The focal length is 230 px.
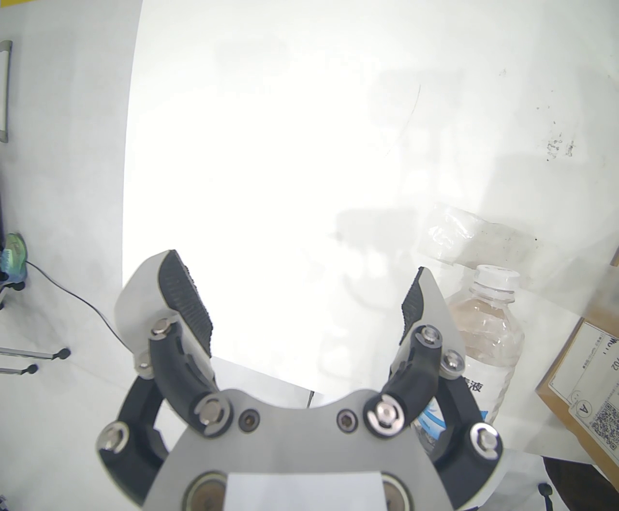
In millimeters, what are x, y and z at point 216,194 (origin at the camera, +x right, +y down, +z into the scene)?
(-88, -66, 240)

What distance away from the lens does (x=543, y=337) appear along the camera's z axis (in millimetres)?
212

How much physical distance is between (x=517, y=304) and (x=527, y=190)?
0.106m

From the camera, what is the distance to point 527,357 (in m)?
0.220

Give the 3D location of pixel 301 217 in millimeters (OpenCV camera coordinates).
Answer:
(1, -39, 229)

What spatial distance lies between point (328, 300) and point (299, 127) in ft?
0.561

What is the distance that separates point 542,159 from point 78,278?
1654mm

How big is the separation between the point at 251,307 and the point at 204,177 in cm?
15.0

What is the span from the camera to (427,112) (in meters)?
0.186

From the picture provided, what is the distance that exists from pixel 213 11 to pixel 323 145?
0.161 m

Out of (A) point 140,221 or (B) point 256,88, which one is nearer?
(B) point 256,88

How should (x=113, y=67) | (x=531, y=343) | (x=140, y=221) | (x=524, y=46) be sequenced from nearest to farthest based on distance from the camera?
(x=524, y=46) → (x=531, y=343) → (x=140, y=221) → (x=113, y=67)

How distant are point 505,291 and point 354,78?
209mm

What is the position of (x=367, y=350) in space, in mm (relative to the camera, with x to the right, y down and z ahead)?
(74, 102, 251)

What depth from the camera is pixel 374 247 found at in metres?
0.223

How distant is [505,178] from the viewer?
0.611 feet

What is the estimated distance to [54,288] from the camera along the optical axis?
1.177 metres

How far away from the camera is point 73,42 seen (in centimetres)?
86.1

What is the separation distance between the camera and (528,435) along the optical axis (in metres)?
0.240

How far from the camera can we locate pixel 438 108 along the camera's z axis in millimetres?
183

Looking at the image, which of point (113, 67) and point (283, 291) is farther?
point (113, 67)

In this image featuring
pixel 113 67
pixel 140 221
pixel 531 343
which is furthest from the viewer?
pixel 113 67
